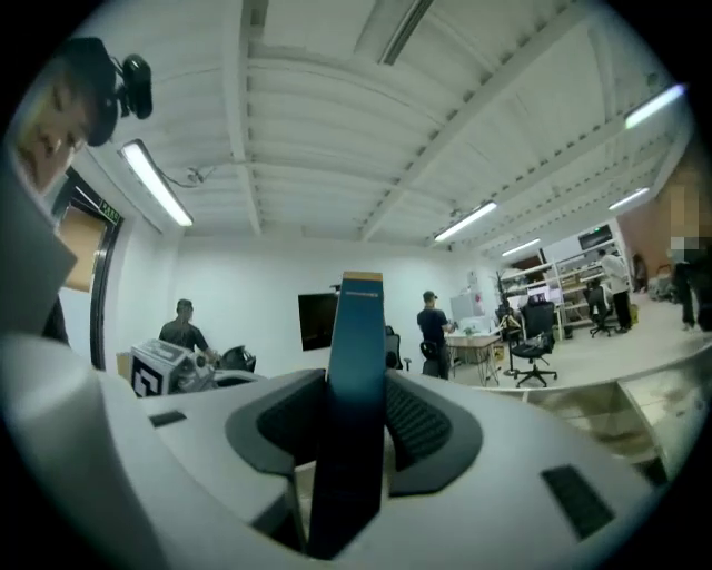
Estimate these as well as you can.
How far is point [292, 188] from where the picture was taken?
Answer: 1.94m.
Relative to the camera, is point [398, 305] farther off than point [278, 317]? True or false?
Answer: True.
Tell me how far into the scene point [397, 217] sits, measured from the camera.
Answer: 2.83m.
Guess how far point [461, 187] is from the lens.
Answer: 2.11m.
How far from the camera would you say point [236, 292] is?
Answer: 2.22m.
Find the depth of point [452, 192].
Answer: 2.22m.
